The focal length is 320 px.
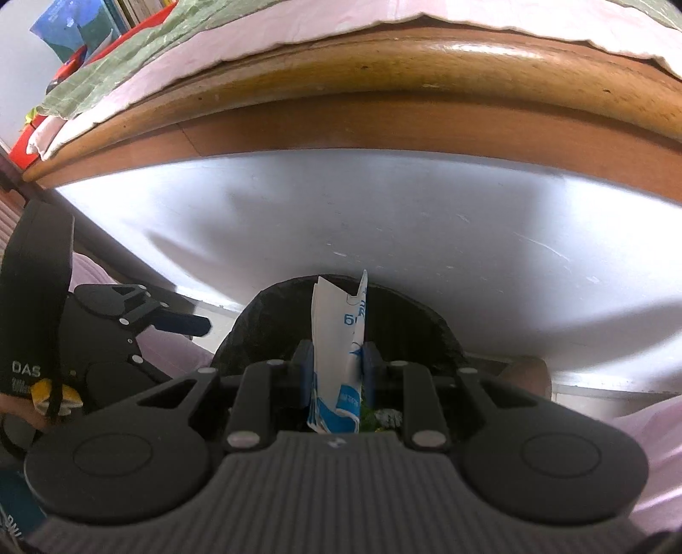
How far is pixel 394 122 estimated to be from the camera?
0.13 meters

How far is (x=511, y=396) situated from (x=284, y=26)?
0.17 metres

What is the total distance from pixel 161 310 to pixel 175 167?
0.14 metres

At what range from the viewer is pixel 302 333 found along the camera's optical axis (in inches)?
15.03

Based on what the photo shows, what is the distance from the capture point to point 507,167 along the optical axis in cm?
15.6

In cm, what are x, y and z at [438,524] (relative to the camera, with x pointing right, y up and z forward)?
(1.5, -3.8, 3.4)

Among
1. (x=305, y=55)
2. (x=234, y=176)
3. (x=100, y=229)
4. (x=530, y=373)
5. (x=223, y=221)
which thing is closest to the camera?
(x=305, y=55)

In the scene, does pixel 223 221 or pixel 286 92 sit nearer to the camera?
pixel 286 92

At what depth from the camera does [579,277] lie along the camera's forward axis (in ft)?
0.69

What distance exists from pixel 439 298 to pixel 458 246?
105 millimetres

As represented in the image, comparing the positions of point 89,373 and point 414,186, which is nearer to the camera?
point 89,373

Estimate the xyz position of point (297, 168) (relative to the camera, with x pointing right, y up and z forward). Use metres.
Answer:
(-0.029, 0.074, 0.219)

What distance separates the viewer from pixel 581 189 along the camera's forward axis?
5.62 inches

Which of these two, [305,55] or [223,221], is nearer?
[305,55]

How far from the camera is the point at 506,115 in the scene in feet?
0.34

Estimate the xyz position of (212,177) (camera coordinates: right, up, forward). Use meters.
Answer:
(-0.114, 0.085, 0.262)

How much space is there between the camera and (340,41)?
9.6 cm

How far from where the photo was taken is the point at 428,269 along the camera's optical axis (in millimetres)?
285

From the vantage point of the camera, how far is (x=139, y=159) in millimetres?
231

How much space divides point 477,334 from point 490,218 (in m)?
0.24

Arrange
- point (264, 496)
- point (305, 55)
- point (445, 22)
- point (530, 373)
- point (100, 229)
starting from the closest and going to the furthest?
point (264, 496) → point (445, 22) → point (305, 55) → point (530, 373) → point (100, 229)

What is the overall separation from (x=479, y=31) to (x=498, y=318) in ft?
1.04

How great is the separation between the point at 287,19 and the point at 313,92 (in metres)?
0.05
